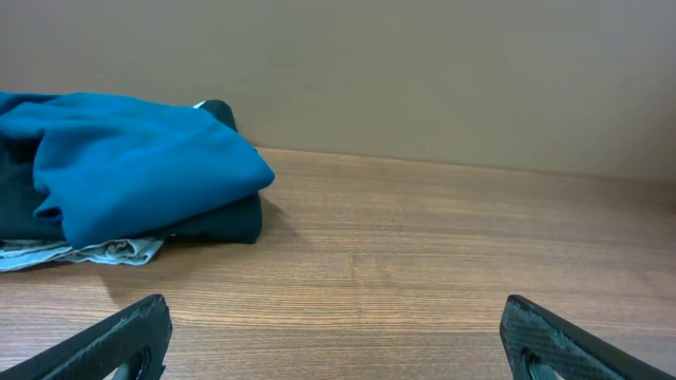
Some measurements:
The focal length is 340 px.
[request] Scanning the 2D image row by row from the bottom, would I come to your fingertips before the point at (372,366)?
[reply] No.
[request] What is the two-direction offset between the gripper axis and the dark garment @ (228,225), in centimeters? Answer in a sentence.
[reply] Move the gripper 11.4 cm to the left and 11.6 cm down.
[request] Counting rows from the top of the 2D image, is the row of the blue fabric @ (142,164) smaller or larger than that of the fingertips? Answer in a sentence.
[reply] The row number is smaller for the blue fabric @ (142,164).
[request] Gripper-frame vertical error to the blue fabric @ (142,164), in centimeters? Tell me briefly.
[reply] Move the gripper 3.8 cm down.
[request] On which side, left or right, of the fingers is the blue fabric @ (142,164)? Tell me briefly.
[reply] My answer: left.
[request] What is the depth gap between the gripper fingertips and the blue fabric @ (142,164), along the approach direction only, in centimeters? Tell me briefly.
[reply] Still 20.8 cm.
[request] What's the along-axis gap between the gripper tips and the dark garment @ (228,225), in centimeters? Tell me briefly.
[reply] Something like 23.1 cm.
